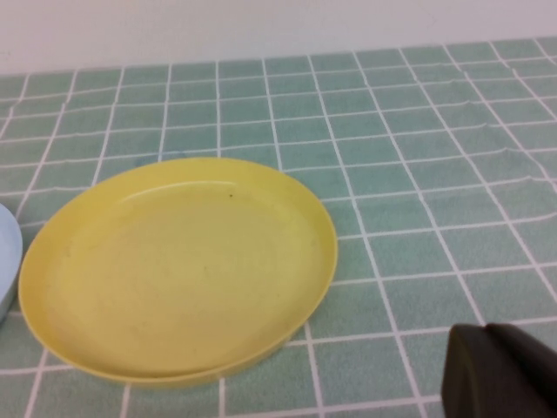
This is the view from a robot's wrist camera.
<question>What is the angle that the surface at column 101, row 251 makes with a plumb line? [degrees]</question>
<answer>88</answer>
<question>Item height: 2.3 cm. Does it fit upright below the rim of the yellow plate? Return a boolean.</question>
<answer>false</answer>
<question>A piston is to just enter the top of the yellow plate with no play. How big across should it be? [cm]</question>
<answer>18.5</answer>
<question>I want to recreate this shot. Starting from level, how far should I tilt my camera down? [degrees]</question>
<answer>40</answer>
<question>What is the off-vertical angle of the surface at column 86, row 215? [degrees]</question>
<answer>43</answer>
